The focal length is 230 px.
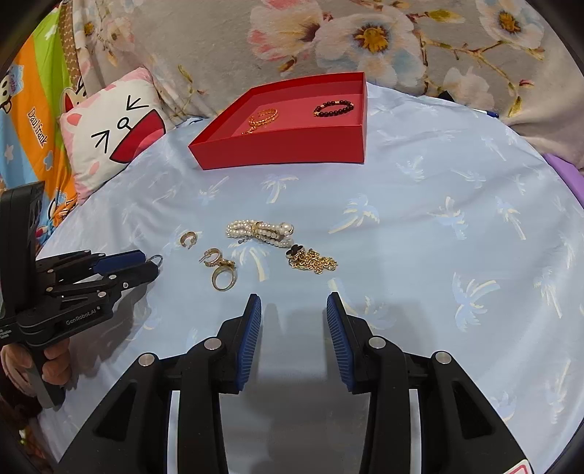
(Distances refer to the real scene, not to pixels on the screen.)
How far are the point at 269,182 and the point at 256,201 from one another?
3.5 cm

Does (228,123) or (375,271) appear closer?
(375,271)

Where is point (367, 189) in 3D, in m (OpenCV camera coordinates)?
(0.073, -0.056, 0.211)

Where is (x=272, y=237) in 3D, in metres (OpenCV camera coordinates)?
(-0.017, -0.006, 0.180)

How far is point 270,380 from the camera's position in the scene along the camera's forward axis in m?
0.113

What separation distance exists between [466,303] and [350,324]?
0.310ft

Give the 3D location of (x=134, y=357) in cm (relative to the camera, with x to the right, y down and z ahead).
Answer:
(-12.5, 8.9, 12.9)

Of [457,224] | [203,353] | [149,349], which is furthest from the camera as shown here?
[457,224]

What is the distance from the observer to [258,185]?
0.819ft

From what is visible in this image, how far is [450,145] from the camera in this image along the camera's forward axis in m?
0.230

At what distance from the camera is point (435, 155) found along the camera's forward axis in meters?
0.229

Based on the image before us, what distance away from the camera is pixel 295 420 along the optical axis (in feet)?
0.309

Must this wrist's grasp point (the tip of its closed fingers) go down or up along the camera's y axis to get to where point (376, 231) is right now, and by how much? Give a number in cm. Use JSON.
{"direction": "up", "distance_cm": 4.7}

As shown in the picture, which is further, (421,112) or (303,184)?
(421,112)

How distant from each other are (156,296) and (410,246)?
214 millimetres

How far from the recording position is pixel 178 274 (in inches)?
7.15

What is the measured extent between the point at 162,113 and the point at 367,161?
625 mm

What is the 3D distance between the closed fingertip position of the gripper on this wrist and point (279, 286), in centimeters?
3.1

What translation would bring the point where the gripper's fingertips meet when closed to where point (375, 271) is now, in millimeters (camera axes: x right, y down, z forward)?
(55, -19, 20)

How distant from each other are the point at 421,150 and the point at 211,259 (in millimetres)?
276

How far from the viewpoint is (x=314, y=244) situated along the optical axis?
17.7cm

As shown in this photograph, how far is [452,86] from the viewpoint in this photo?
291mm

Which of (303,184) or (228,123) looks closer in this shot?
(303,184)

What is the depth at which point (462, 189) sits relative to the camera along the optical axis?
0.189 metres

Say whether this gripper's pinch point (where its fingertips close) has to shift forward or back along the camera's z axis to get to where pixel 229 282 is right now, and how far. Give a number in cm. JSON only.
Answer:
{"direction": "forward", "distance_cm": 3.8}

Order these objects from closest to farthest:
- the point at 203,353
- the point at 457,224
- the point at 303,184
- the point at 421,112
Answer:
1. the point at 203,353
2. the point at 457,224
3. the point at 303,184
4. the point at 421,112

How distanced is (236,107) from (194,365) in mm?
437
